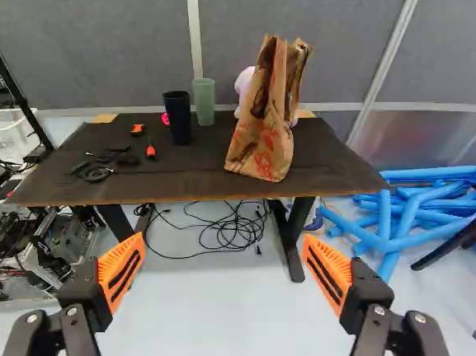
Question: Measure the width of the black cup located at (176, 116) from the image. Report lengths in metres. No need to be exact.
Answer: Approximately 0.08 m

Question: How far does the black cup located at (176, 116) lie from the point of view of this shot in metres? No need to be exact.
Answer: Approximately 0.66 m

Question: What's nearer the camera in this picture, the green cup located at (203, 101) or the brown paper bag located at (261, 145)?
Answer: The brown paper bag

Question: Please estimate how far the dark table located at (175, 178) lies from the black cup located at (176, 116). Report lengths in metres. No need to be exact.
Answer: Approximately 0.22 m

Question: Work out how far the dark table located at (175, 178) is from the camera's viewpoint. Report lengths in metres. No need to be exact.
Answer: Approximately 0.60 m

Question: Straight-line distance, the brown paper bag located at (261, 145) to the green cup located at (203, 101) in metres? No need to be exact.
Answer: Approximately 0.38 m

